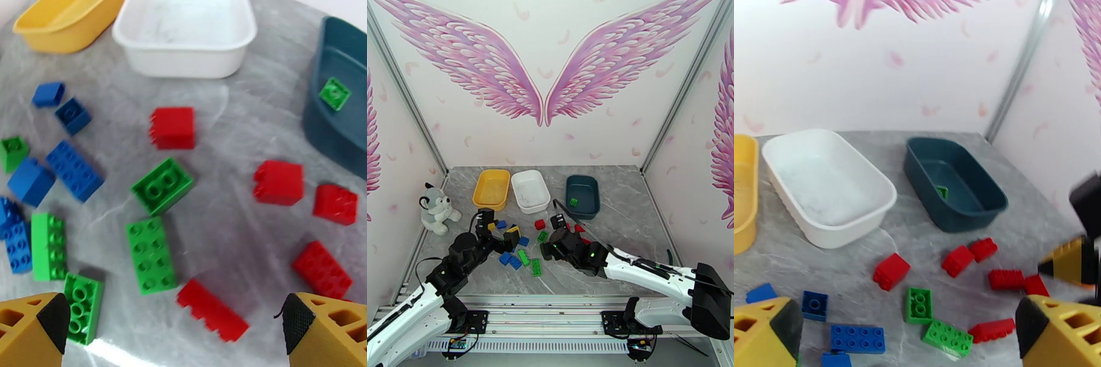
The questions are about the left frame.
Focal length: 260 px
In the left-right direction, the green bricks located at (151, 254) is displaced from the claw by 21 millimeters left.
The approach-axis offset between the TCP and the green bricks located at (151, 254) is 100 millimeters.
